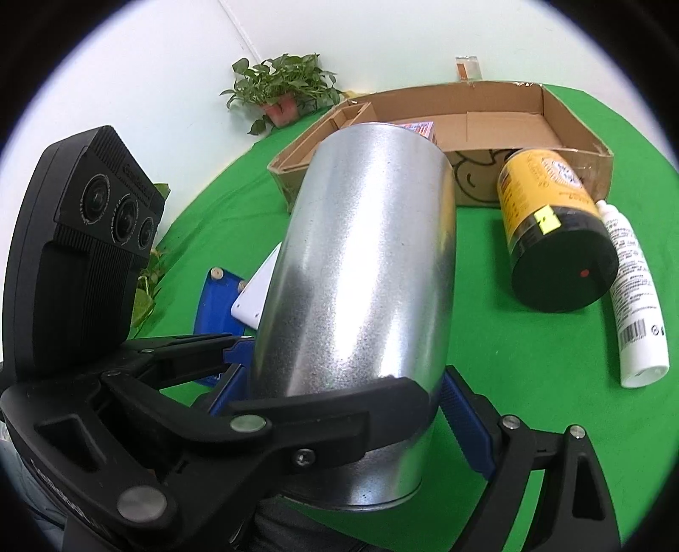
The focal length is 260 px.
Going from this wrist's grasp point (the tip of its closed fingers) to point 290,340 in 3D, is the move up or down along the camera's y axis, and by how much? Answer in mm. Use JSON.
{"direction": "up", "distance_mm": 20}

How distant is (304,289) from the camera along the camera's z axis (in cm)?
9.3

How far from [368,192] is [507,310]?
0.484 feet

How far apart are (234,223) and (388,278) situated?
0.437 metres

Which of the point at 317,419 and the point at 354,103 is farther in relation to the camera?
the point at 354,103

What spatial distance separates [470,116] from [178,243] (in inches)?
27.93

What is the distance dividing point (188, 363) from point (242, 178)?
25.63 inches

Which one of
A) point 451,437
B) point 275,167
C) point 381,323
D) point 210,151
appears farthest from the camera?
point 210,151

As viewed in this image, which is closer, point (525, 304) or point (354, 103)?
point (525, 304)

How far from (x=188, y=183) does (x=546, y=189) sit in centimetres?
96.4

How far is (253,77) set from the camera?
0.686 m

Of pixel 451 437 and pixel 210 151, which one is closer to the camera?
pixel 451 437

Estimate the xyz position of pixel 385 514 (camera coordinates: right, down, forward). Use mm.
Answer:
(29, 146, 124)

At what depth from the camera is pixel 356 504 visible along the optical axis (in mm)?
74

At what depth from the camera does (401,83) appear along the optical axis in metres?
0.764

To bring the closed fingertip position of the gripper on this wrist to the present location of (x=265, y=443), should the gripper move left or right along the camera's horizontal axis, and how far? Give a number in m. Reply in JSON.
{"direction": "left", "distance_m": 0.019}

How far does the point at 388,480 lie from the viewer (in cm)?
7.8

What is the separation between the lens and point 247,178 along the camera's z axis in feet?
1.981

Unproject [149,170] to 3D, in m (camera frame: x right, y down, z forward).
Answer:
(-0.619, -0.394, 0.597)

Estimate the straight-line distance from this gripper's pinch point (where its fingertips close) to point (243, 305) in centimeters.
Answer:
16.2

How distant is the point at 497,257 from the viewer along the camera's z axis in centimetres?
19.9

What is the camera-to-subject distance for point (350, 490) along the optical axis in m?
0.074

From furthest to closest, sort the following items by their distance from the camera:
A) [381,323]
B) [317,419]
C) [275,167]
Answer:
1. [275,167]
2. [381,323]
3. [317,419]

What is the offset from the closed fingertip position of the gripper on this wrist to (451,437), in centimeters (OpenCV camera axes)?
(7.1, 5.7, 1.1)

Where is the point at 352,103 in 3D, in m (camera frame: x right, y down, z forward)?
(0.023, -0.422, 0.469)

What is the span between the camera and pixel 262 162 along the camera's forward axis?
650 mm

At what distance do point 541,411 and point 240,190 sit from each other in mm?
656
